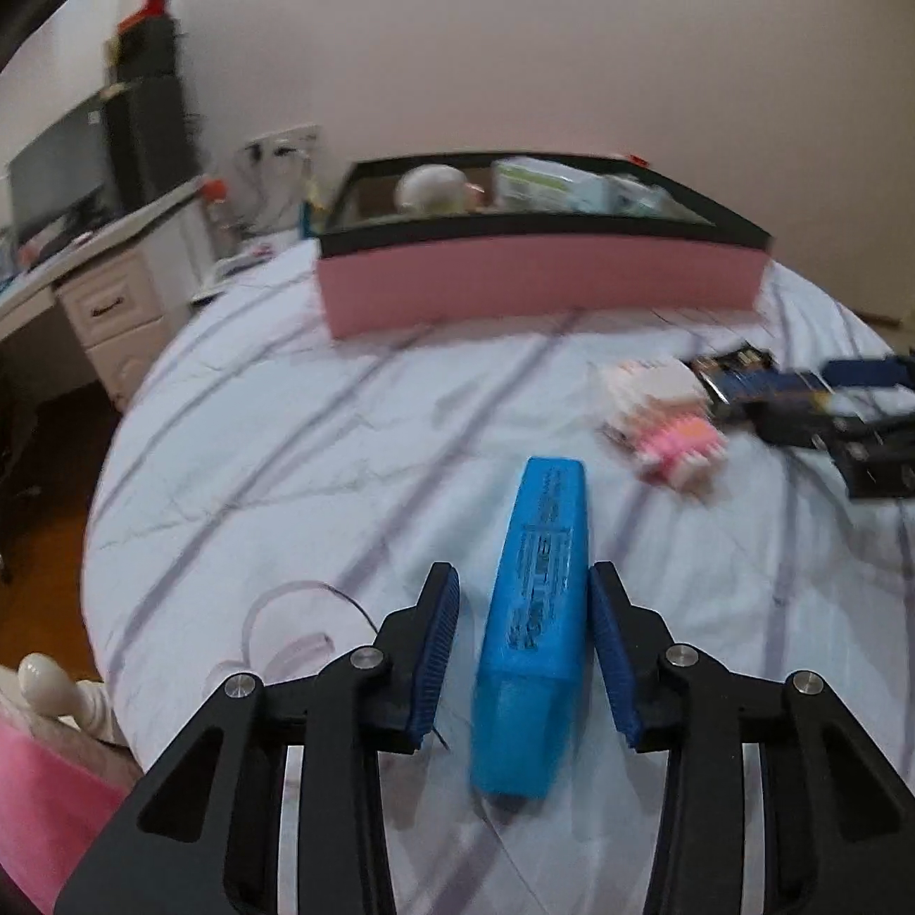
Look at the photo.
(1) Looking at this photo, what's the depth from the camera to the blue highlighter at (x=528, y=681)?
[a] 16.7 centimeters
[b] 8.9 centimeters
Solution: [b] 8.9 centimeters
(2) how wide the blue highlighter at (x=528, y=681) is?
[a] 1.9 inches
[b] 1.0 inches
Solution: [b] 1.0 inches
